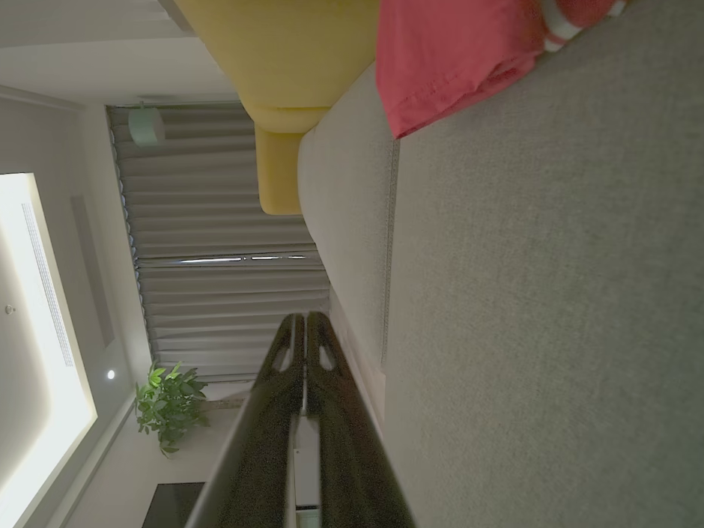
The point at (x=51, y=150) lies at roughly 267.8 cm from the camera.
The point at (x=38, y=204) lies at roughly 249.1 cm from the camera.
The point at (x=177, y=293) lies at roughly 371.9 cm from the camera.
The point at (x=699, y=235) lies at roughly 11.4 cm from the camera.
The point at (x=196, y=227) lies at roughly 357.3 cm from the camera.
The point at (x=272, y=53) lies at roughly 69.7 cm from the camera.
